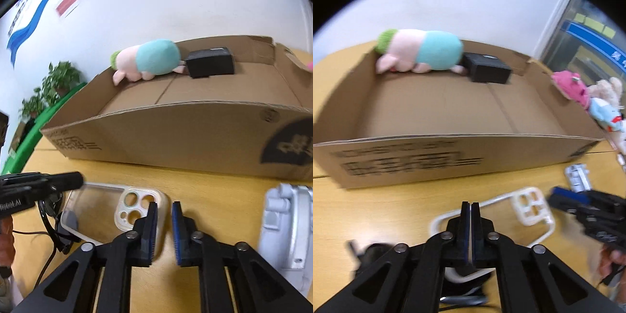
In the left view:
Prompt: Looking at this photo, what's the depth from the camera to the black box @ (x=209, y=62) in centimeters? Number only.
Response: 23.9

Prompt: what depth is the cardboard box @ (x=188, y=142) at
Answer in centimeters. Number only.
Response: 11.0

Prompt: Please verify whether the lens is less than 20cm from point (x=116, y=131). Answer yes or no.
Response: Yes.

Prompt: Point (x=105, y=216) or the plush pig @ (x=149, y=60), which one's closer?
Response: point (x=105, y=216)

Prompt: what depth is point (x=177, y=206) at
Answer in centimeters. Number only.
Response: 10.5

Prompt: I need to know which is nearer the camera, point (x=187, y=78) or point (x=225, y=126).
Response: point (x=225, y=126)

